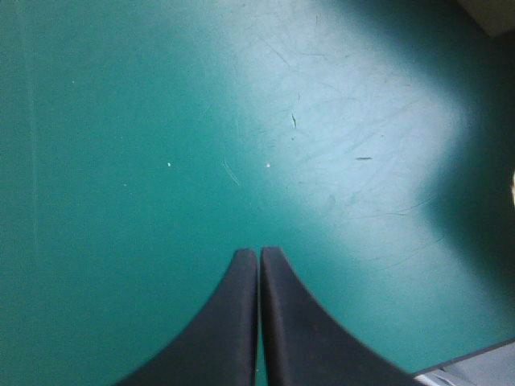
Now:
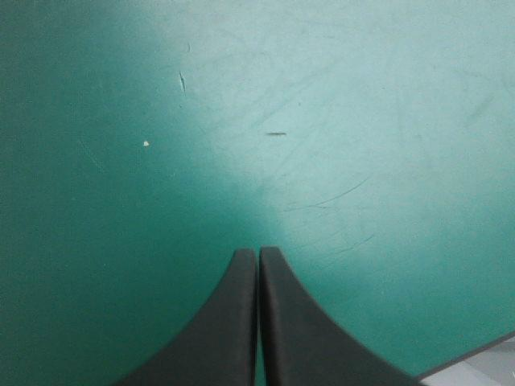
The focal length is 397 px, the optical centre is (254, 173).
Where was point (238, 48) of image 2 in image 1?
[335, 95]
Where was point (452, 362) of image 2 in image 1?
[511, 343]
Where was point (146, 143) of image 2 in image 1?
[268, 165]
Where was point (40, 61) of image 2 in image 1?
[198, 109]
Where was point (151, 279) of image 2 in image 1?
hidden
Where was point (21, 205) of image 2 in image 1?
[184, 207]
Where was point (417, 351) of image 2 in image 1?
[481, 332]
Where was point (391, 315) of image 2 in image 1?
[459, 302]
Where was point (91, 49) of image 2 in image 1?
[231, 100]
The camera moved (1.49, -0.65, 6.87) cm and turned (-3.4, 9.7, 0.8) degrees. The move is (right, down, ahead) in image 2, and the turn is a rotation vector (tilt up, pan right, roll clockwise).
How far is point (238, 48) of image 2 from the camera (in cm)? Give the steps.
Same point in image 1: (335, 95)
Lens distortion: small
Without the rotation = (335, 95) rotated by (3.4, -9.7, -0.8) degrees = (266, 71)
Disparity in x = 266 − 238 = 28 px
Pixels from centre = 266 − 254 = 12 px
Depth = (focal length × move right − pixels from centre × move ahead) ÷ disparity = (397 × 1.49 − 12 × 6.87) ÷ 28 = (591.53 − 82.44) ÷ 28 = 509.09 ÷ 28 = 18.2 cm
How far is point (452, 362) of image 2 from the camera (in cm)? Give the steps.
Same point in image 1: (511, 343)
Lens distortion: small
Without the rotation = (511, 343) rotated by (3.4, -9.7, -0.8) degrees = (422, 300)
Disparity in y = 300 − 362 = -62 px
Pixels from centre = 300 − 173 = 127 px
Depth = (focal length × move down − pixels from centre × move ahead) ÷ disparity = (397 × (-0.65) − 127 × 6.87) ÷ (-62) = (-258.05 − 872.49) ÷ (-62) = -1130.54 ÷ (-62) = 18.2 cm
